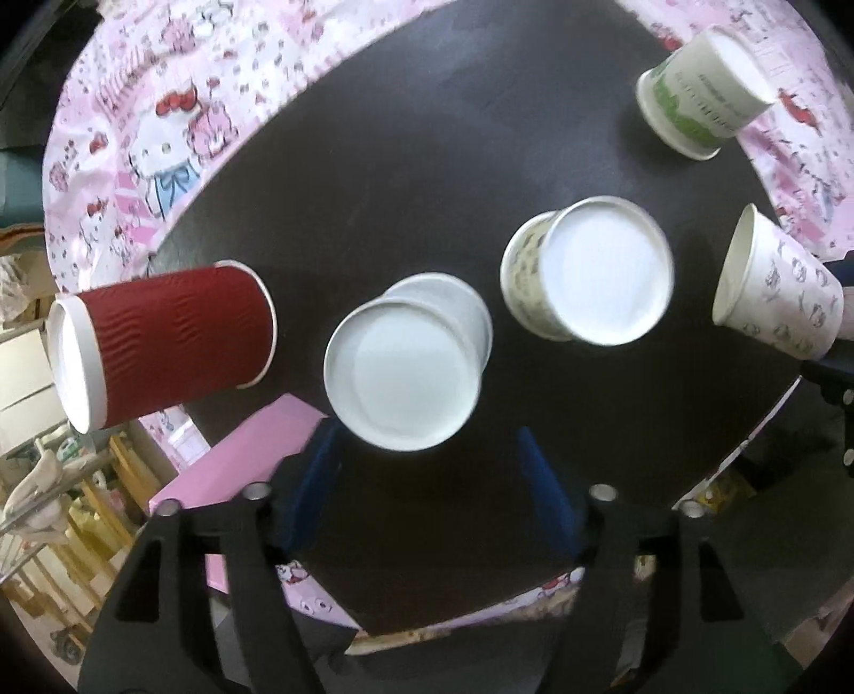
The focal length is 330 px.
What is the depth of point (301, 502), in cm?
7.6
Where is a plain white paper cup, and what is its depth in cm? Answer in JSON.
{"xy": [406, 369], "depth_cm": 10.5}
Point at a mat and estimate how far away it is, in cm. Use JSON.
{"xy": [401, 160], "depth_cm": 16.7}
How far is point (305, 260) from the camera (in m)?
0.185
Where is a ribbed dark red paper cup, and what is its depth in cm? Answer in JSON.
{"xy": [171, 342], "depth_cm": 11.5}
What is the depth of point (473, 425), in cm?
19.1
